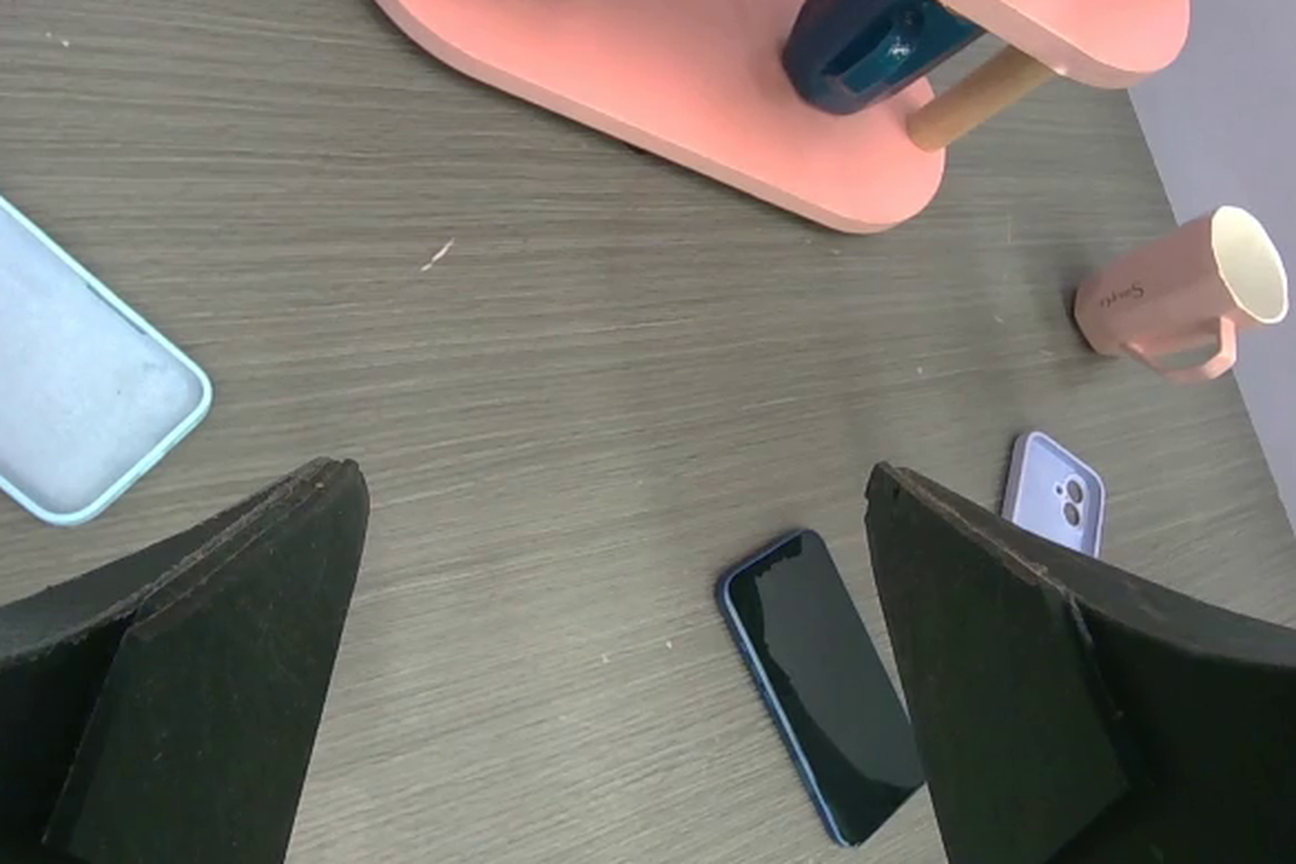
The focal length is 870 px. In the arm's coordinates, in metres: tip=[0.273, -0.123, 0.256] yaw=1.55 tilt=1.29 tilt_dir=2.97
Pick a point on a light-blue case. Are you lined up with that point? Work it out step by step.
Light-blue case: pixel (45, 371)
Where the gripper would land if lowered straight down: (347, 618)
Gap right in the image: about -0.120 m
Gap up in the image: about 0.083 m
Image right, in the arm's axes = (cos(yaw), sin(yaw)) = (cos(1.55), sin(1.55)) = (0.021, 1.000)
Image up, in the arm's axes = (-sin(yaw), cos(yaw)) = (-1.000, 0.021)
Move = gap right * image right + gap up * image up = -0.120 * (0.021, 1.000) + 0.083 * (-1.000, 0.021) = (-0.086, -0.118) m
Target = tip + move = (0.273, -0.123) + (-0.086, -0.118) = (0.187, -0.241) m
Length of the move = sqrt((-0.086)^2 + (-0.118)^2) = 0.146 m
Lined up (within 0.02 m)? 0.146 >= 0.02, so no
